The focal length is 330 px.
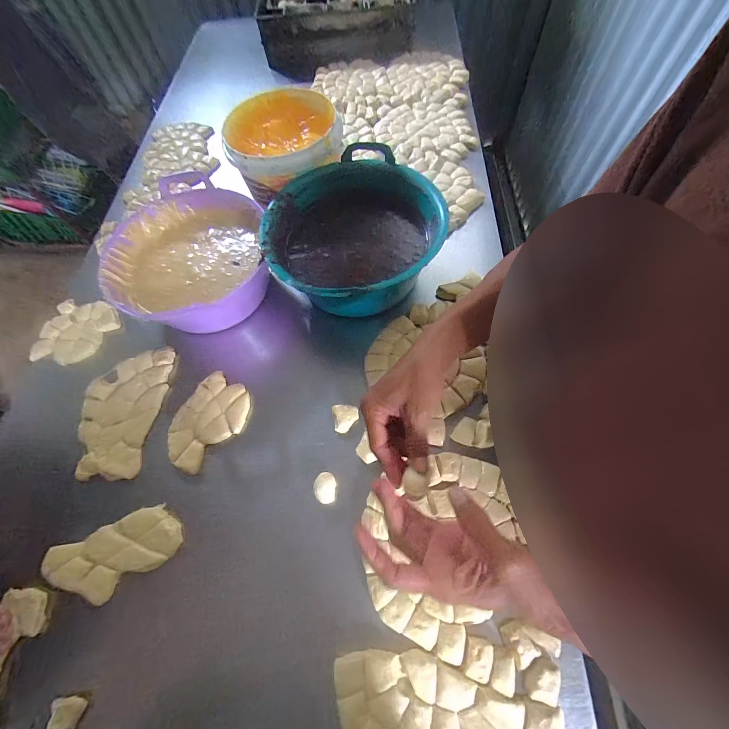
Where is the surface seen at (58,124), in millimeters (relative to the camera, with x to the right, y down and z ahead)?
(-1093, -858, 1178)

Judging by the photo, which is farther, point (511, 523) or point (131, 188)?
point (131, 188)

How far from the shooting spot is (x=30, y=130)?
1.576 m

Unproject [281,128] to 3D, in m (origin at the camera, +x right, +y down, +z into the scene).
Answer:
(-0.169, -0.483, 0.674)

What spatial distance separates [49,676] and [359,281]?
2.336ft

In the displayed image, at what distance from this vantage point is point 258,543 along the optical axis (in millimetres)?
480

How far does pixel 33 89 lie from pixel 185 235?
3.427 ft

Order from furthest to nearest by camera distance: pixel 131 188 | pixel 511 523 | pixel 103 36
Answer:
pixel 103 36 > pixel 131 188 > pixel 511 523

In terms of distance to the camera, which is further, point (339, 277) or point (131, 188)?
point (131, 188)

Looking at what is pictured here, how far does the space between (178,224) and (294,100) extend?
33.9 cm

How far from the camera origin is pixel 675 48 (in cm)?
82.6

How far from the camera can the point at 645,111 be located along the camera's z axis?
91.3cm

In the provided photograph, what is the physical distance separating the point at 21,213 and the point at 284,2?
1.854 m

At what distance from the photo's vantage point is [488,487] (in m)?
0.464

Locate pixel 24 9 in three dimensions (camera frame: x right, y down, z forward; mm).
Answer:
(-984, -1028, 954)

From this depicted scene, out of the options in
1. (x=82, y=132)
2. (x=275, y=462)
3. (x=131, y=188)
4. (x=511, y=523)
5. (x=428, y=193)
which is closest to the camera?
(x=511, y=523)

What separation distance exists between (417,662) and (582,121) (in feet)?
5.392

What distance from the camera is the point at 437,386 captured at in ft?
1.102

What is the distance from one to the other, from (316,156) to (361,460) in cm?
53.6

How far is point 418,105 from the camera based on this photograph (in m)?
0.864

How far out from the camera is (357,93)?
0.912 metres

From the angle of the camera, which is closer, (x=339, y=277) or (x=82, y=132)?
(x=339, y=277)

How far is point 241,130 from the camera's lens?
0.625 meters
